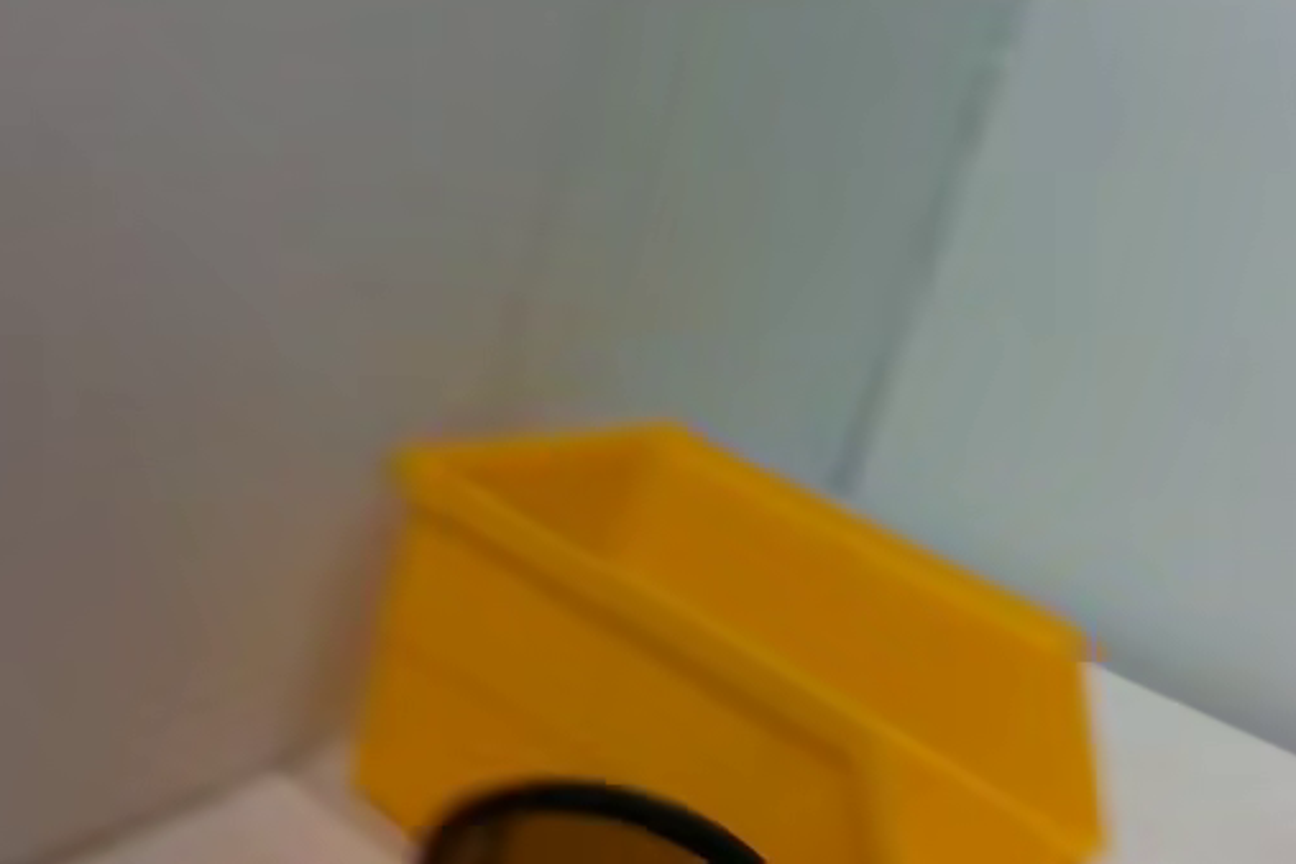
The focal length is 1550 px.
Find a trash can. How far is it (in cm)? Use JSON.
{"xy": [722, 665], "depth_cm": 42.1}
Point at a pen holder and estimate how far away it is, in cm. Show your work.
Location: (604, 847)
Endpoints: (423, 843), (745, 843)
Apparent size = 745 − 423 = 322 px
Physical size ≈ 7.3 cm
Depth = focal length × physical size ÷ apparent size = 1550 × 7.3 ÷ 322 = 35.1 cm
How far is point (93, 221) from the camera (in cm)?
36.6
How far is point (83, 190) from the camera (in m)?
0.361
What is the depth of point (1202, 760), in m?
0.752
